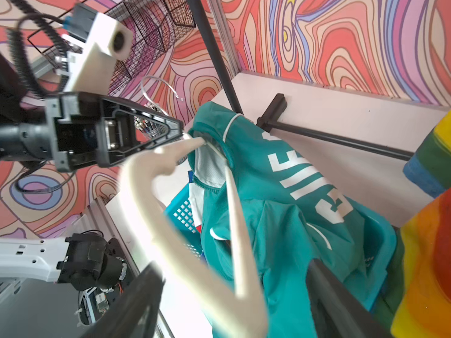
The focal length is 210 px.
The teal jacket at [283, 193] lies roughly 21.3 cm from the fingertips.
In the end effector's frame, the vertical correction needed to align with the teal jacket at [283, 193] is 9.2 cm down.
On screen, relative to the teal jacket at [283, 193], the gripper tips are lower.
